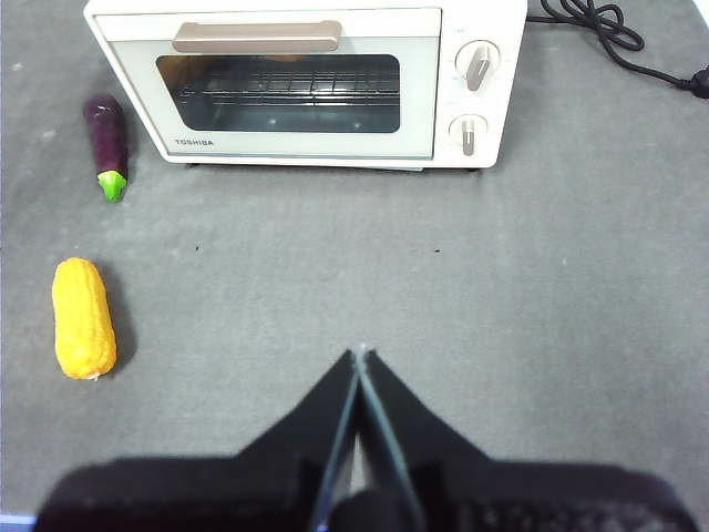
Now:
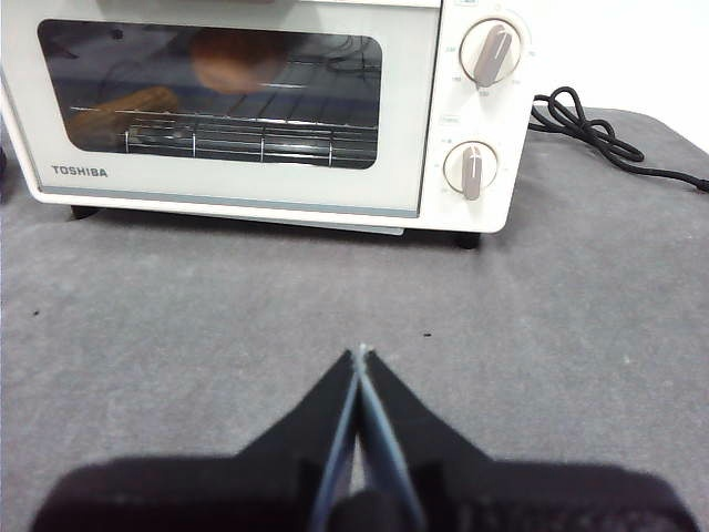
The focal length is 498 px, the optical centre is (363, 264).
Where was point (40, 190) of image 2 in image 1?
[168, 154]
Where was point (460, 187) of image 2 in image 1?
[461, 143]
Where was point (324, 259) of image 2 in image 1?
[367, 191]
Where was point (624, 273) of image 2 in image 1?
[585, 186]
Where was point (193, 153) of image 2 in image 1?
[270, 128]
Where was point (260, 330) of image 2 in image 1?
[332, 253]
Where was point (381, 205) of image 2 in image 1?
[405, 154]
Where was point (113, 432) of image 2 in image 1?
[266, 323]
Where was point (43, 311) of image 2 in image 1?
[201, 247]
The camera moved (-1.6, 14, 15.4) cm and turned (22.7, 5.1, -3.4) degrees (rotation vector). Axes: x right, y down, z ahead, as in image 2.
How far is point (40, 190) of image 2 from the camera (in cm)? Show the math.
Same point in image 1: (168, 154)
Lens distortion: small
Without the rotation = (168, 154) rotated by (-22.7, -5.1, 3.4) degrees = (119, 340)
Shift in y = 340 - 190 = 150 px
Pixels from centre = 340 - 264 = 76 px
Depth = (focal length * move down - pixels from centre * move ahead) / shift = (498 * 14 - 76 * 15.4) / 150 = (6972 - 1170.4) / 150 = 5801.6 / 150 = 38.7 cm
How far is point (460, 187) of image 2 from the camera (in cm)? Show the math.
Same point in image 1: (461, 143)
Lens distortion: small
Without the rotation = (461, 143) rotated by (-22.7, -5.1, 3.4) degrees = (415, 348)
Shift in y = 348 - 187 = 161 px
Pixels from centre = 348 - 264 = 84 px
Depth = (focal length * move down - pixels from centre * move ahead) / shift = (498 * 14 - 84 * 15.4) / 161 = (6972 - 1293.6) / 161 = 5678.4 / 161 = 35.3 cm
